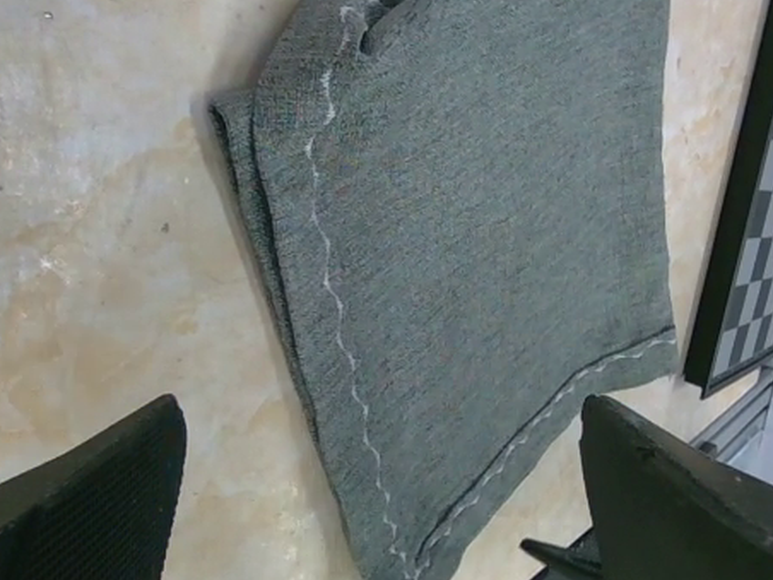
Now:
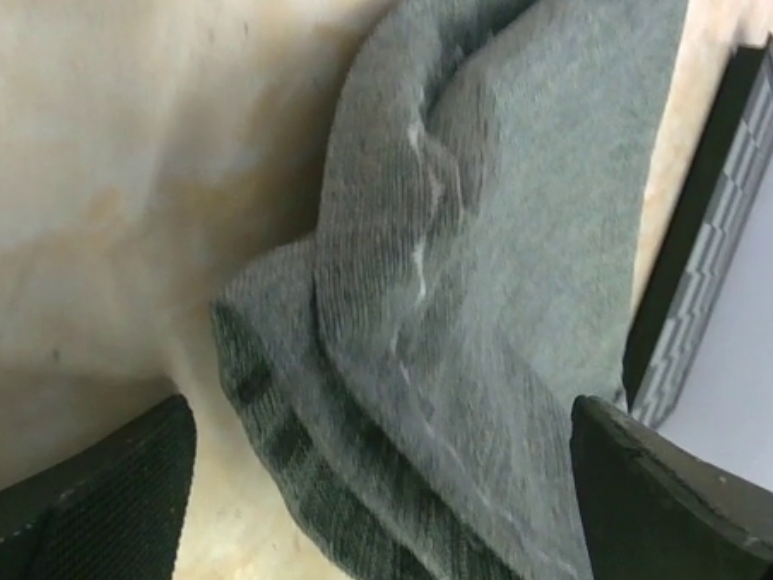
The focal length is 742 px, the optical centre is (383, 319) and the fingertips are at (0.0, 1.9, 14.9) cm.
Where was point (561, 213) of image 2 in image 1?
[576, 145]
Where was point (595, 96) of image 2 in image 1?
[581, 33]
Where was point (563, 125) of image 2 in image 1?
[550, 58]
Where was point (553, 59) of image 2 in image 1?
out of view
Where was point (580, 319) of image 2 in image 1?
[609, 247]
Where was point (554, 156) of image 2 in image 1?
[553, 87]
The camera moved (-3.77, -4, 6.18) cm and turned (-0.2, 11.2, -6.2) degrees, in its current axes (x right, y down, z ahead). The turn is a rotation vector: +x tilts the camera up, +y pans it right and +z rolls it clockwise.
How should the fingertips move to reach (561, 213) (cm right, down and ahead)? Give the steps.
Match in image 1: (576, 145)
Lens distortion: small
With the camera's turn undone = (576, 145) rotated by (0.2, -11.2, 6.2) degrees = (444, 161)
Parallax in x = 444 - 561 = -117 px
Pixels from centre = 444 - 383 = 61 px
Depth = (focal length * move right - pixels from centre * move ahead) / parallax = (742 * (-3.77) - 61 * 6.18) / (-117) = (-2797.34 - 376.98) / (-117) = -3174.32 / (-117) = 27.1 cm
Right of the camera = (x - centre x) * depth / focal length = (561 - 383) * 27.1 / 742 = 6.5 cm
Down from the camera = (y - centre y) * depth / focal length = (213 - 319) * 27.1 / 742 = -3.9 cm
From the fingertips = (right, down, depth) - fingertips = (6.5, -3.9, 27.1) - (0.0, 1.9, 14.9) = (6.5, -5.8, 12.2) cm
Between the fingers? no
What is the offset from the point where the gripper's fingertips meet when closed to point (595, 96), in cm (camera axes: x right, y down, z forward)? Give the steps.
Match in image 1: (581, 33)
Lens distortion: small
With the camera's turn undone = (581, 33) rotated by (0.2, -11.2, 6.2) degrees = (460, 55)
Parallax in x = 460 - 595 = -135 px
Pixels from centre = 460 - 383 = 77 px
Depth = (focal length * move right - pixels from centre * move ahead) / parallax = (742 * (-3.77) - 77 * 6.18) / (-135) = (-2797.34 - 475.86) / (-135) = -3273.2 / (-135) = 24.2 cm
Right of the camera = (x - centre x) * depth / focal length = (595 - 383) * 24.2 / 742 = 6.9 cm
Down from the camera = (y - centre y) * depth / focal length = (96 - 319) * 24.2 / 742 = -7.3 cm
From the fingertips = (right, down, depth) - fingertips = (6.9, -7.3, 24.2) - (0.0, 1.9, 14.9) = (6.9, -9.2, 9.3) cm
Between the fingers? no
